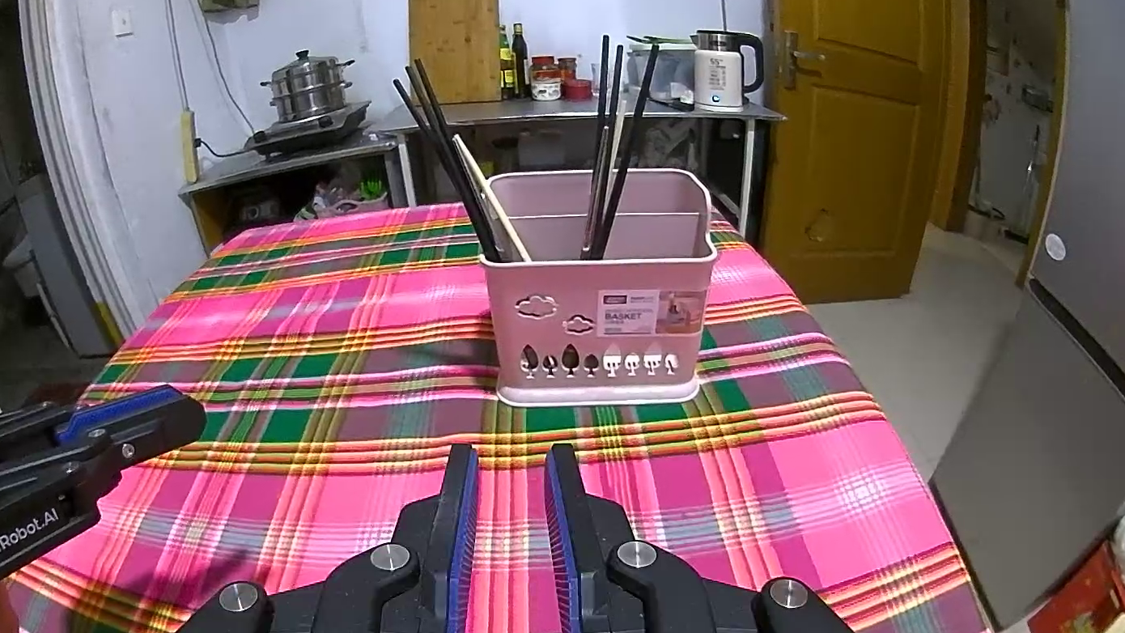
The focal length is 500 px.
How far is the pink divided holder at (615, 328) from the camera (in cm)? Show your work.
Real size ~ 13.9 cm
Opposite edges: (488, 291), (709, 284)
Size in pixels = sqrt((709 - 488)**2 + (291 - 284)**2) = 221 px
Distance = focal length * real size / size in pixels = 500 * 13.9 / 221 = 31.4 cm
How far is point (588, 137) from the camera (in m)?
1.615
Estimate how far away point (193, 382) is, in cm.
41.1
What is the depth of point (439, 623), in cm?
6.7
